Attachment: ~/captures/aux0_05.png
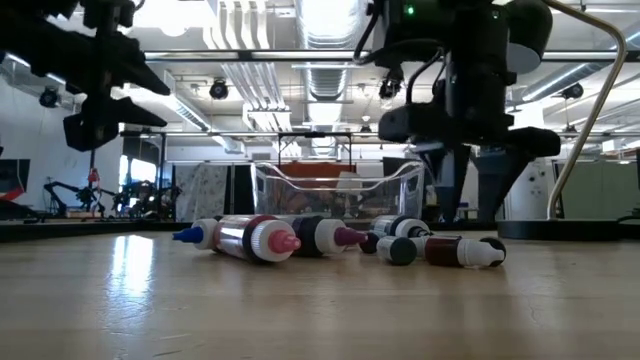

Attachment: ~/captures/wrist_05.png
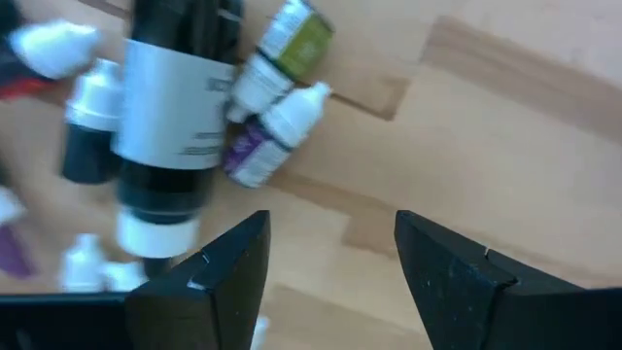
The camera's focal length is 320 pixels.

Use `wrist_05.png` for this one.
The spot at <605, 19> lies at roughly 4.5 inches from the camera.
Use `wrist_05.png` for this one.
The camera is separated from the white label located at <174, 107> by 3.9 inches.
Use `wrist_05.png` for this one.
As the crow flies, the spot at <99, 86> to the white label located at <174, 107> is 1.6 inches.
